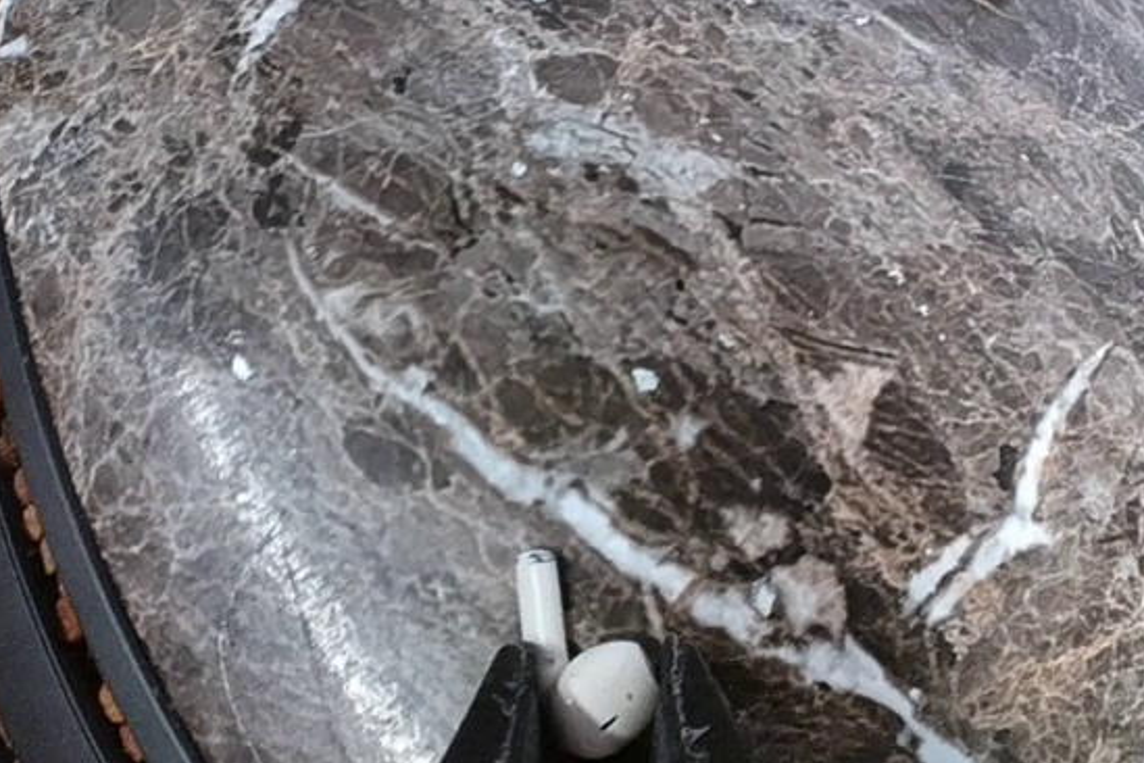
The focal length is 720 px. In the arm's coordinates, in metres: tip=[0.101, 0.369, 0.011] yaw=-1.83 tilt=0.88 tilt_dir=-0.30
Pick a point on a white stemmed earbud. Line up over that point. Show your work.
White stemmed earbud: at (601, 697)
Where the gripper would land: (593, 674)
Error right in the image ≈ 0.000 m
Error up in the image ≈ -0.002 m
Image right, in the arm's axes = (cos(yaw), sin(yaw)) = (cos(-1.83), sin(-1.83)) = (-0.256, -0.967)
Image up, in the arm's axes = (-sin(yaw), cos(yaw)) = (0.967, -0.256)
Move = error right × image right + error up × image up = 0.000 × (-0.256, -0.967) + (-0.002) × (0.967, -0.256) = (-0.002, 0.001) m
Goal = tip + move = (0.101, 0.369) + (-0.002, 0.001) = (0.099, 0.370) m
Distance to move = √((-0.002)² + 0.001²) = 0.002 m
Lined up to begin with (within 0.02 m)? 0.002 < 0.02, so yes
